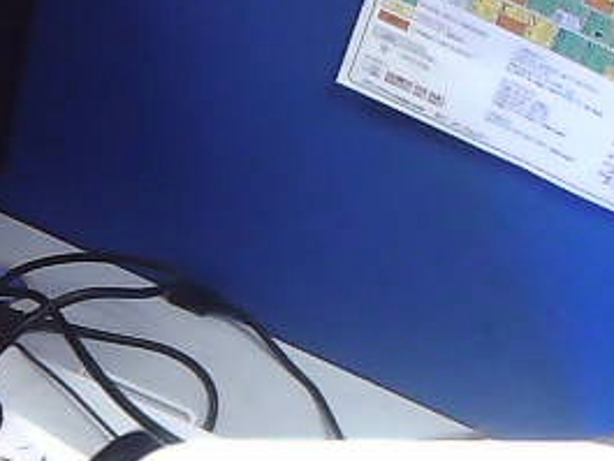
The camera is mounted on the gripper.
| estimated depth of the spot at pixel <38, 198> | 911 millimeters |
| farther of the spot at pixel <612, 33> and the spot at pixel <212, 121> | the spot at pixel <212, 121> |
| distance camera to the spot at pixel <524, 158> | 745 millimeters |
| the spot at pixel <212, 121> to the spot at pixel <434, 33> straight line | 191 millimeters |
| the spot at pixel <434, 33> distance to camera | 730 millimeters |
